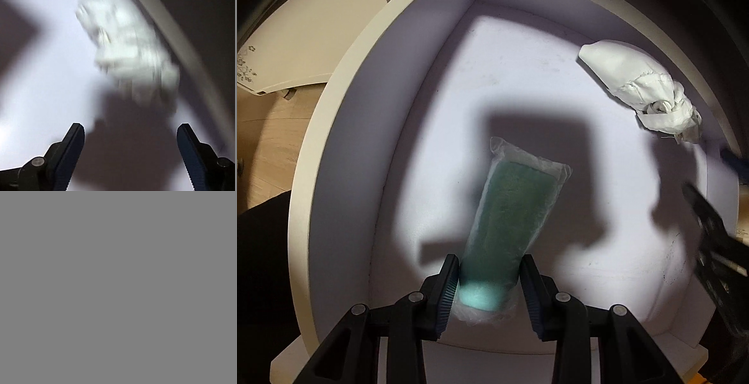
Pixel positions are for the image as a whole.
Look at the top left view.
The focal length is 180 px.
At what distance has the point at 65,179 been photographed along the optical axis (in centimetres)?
7.9

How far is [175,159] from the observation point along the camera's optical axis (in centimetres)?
21.2

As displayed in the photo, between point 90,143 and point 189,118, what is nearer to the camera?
point 90,143

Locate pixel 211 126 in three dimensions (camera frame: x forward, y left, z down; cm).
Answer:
(24.8, -14.4, 5.2)

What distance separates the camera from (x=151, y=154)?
0.648 feet

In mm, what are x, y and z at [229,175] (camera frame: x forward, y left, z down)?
(60, -46, 36)

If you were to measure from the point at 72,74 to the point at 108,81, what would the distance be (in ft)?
0.124

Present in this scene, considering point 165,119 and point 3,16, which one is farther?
point 165,119

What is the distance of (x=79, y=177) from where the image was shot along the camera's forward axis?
161 mm

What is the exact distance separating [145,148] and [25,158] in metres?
0.126

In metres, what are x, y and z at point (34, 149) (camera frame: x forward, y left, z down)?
(0.147, 0.076, 0.050)

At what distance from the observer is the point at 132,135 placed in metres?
0.189

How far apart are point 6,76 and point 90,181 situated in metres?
0.128

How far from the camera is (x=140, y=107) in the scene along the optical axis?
19.6cm

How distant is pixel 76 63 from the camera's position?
6.72 inches

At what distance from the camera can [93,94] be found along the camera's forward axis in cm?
17.6

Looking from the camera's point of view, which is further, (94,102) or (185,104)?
(185,104)

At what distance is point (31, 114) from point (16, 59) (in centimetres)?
5.3

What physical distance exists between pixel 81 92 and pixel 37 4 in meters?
0.105

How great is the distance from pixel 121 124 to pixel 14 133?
10.7 cm

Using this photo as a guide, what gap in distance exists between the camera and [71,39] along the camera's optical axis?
17.0 centimetres
